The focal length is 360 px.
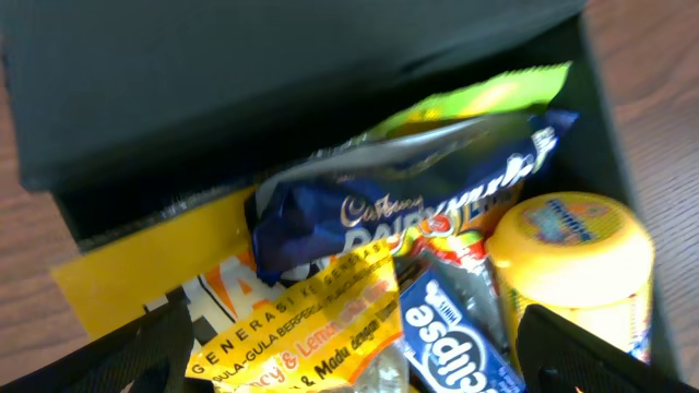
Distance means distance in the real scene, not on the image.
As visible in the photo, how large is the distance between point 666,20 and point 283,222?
0.998 feet

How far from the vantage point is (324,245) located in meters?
0.11

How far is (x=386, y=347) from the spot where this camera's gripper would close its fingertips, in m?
0.04

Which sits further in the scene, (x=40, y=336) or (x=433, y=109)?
(x=40, y=336)

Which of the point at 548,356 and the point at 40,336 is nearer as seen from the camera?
the point at 548,356

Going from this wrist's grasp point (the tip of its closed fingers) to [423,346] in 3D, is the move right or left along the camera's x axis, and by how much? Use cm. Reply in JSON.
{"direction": "right", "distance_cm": 3.3}

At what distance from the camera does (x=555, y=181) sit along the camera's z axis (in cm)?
17.4

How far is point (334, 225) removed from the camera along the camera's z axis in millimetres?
114

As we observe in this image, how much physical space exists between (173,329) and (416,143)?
0.11 metres

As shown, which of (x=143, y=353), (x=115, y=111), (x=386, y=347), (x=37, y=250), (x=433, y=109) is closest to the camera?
(x=143, y=353)

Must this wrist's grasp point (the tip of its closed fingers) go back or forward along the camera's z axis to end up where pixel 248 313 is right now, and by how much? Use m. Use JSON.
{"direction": "forward", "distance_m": 0.017}

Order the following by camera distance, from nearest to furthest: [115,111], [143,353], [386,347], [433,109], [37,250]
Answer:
1. [143,353]
2. [115,111]
3. [386,347]
4. [433,109]
5. [37,250]

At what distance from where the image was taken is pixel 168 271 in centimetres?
10.6

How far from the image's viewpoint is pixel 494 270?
163 mm

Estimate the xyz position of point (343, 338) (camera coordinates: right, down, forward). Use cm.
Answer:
(-0.3, 4.8, 12.1)

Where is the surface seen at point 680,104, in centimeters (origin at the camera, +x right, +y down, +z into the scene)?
(23.5, -6.6, 25.1)

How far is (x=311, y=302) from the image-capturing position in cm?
12.4

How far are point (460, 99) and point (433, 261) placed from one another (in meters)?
0.07

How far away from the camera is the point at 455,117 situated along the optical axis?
0.508 feet

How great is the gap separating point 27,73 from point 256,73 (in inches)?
2.71

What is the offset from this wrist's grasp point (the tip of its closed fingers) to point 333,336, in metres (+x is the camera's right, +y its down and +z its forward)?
(-0.005, 0.013, 0.024)

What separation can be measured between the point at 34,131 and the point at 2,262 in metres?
0.11

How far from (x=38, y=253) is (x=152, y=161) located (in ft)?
0.36

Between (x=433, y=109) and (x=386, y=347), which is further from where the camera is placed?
(x=433, y=109)

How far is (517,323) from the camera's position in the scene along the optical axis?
0.502 ft

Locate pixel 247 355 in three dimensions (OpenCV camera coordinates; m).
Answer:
(-0.031, 0.047, 0.106)

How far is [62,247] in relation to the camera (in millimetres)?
171
